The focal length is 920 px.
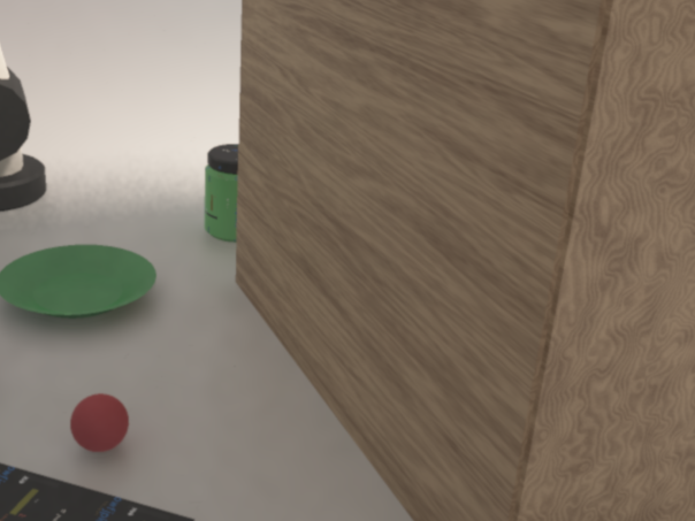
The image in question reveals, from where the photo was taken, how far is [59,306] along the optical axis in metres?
0.868

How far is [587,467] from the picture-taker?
537 millimetres

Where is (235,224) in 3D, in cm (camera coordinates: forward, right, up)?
(102.0, -12.5, 4.0)

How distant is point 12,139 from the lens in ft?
3.425

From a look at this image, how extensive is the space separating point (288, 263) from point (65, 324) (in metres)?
0.222

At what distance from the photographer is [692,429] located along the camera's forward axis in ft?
1.854

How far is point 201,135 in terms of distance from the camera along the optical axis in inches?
54.14

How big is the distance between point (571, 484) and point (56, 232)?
0.686m

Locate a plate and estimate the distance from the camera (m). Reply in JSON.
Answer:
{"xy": [76, 280], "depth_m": 0.919}

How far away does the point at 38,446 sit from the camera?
683mm

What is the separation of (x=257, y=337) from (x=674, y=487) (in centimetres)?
39.8

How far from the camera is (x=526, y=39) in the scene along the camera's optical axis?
0.459m

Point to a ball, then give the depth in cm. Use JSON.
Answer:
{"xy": [99, 422], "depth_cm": 66.0}

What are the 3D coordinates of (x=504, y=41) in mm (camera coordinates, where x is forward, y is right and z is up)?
(476, 81, 113)

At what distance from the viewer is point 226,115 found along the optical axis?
1473 millimetres
